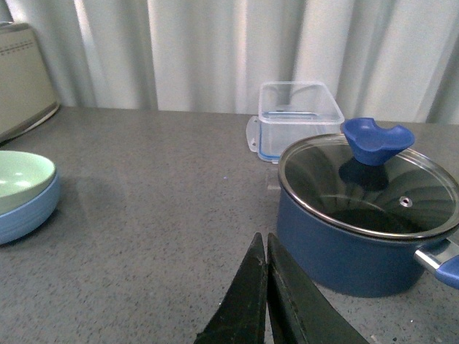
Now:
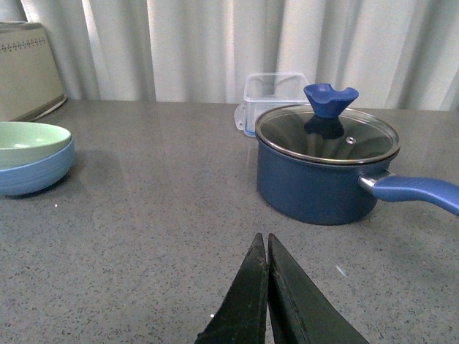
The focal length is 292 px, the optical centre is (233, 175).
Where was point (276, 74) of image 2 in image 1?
[293, 82]
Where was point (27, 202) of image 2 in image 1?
[2, 255]
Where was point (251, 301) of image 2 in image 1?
on the gripper
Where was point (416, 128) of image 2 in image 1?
[454, 148]
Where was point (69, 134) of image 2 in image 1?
[52, 168]
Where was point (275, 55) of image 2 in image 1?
[293, 60]
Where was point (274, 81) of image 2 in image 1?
[290, 90]
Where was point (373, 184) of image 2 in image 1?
[435, 264]
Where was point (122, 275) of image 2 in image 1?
out of view
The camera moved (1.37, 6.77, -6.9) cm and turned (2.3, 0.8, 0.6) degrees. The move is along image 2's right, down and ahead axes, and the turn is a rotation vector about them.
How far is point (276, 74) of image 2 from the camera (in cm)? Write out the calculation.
Match in image 1: (293, 82)
Lens distortion: small
Corrected for the turn = (293, 82) rotated by (-2.3, -0.8, -0.6) degrees = (287, 94)
Shift in y = 94 - 74 = 20 px
Pixels from centre = 94 - 175 = -81 px
Depth = (focal length · move down - pixels from centre · move ahead) / shift = (292 · 6.77 - (-81) · (-6.9)) / 20 = (1976.84 - 558.9) / 20 = 1417.94 / 20 = 70.9 cm
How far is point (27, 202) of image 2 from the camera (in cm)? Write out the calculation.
Match in image 1: (2, 255)
Lens distortion: small
Corrected for the turn = (2, 255) rotated by (-2.3, -0.8, -0.6) degrees = (-7, 271)
Shift in y = 271 - 202 = 69 px
Pixels from centre = 271 - 175 = 96 px
Depth = (focal length · move down - pixels from centre · move ahead) / shift = (292 · 6.77 - 96 · (-6.9)) / 69 = (1976.84 - (-662.4)) / 69 = 2639.24 / 69 = 38.2 cm
